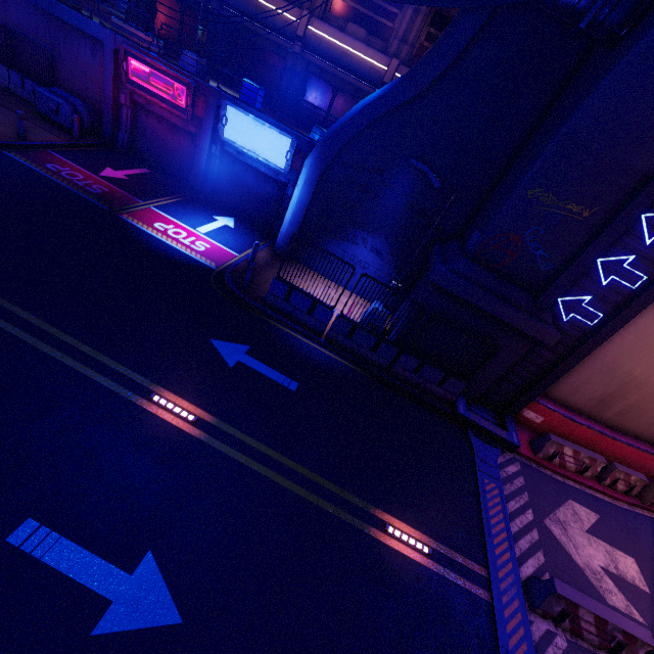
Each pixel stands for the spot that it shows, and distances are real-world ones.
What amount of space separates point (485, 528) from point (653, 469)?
10.6 m

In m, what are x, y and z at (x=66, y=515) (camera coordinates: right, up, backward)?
(-4.33, -3.14, -5.45)

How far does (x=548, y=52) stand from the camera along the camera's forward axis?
9.89 metres

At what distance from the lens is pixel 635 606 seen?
8.78 m

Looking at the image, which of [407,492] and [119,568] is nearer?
[119,568]

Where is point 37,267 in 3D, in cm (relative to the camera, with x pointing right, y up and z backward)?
(-810, 167, -914)

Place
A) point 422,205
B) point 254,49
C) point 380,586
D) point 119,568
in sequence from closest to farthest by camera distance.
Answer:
point 119,568 → point 380,586 → point 422,205 → point 254,49

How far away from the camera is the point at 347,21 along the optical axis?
17078mm

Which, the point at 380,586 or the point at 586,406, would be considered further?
the point at 586,406

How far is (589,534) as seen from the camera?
33.1 ft

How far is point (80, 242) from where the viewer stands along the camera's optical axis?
10625 millimetres

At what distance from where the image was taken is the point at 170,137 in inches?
664

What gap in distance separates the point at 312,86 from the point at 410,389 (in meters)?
18.1

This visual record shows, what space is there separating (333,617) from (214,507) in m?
2.94

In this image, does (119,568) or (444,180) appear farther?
(444,180)

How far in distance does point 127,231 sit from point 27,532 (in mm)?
10136

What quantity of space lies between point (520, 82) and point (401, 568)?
14133mm

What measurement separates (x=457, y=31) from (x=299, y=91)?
11.5m

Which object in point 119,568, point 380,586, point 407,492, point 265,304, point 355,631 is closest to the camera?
point 119,568

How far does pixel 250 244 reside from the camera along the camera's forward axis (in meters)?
15.4

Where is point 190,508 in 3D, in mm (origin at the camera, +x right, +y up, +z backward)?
(-2611, -3471, -6258)

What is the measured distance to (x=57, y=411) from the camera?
6582 millimetres

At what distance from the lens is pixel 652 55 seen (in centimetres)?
676
